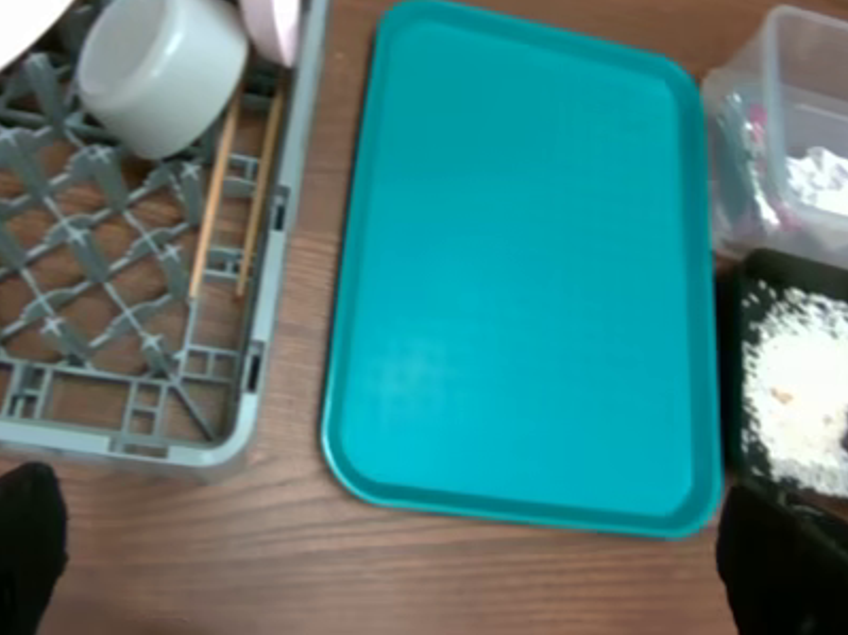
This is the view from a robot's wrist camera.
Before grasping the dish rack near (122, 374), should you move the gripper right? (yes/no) No
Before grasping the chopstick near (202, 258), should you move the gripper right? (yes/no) No
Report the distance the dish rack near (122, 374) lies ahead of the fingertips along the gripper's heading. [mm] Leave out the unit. 288
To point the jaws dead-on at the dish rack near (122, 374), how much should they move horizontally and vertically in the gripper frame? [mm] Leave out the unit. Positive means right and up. -173, -186
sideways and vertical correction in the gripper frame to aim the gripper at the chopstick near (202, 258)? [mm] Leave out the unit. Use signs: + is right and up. -131, -134
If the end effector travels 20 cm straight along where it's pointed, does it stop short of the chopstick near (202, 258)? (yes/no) Yes
